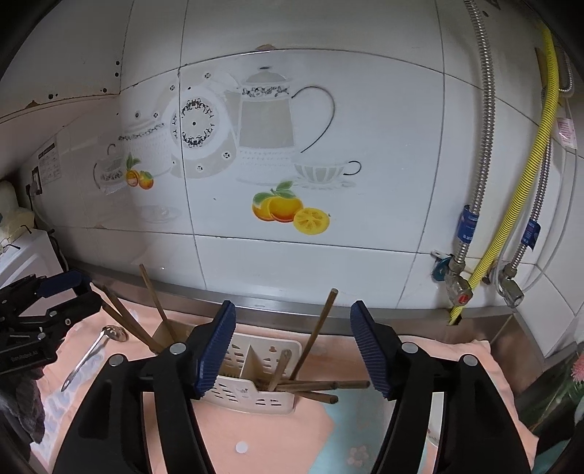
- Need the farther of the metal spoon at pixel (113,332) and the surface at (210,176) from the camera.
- the metal spoon at pixel (113,332)
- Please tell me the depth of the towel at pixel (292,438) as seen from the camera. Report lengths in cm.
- 25.0 centimetres
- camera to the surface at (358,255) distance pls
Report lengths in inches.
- 11.9 inches
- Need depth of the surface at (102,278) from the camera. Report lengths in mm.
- 393 millimetres
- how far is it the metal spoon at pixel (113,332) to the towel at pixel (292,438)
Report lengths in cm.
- 41.5 centimetres
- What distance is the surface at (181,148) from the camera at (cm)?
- 25.5 centimetres
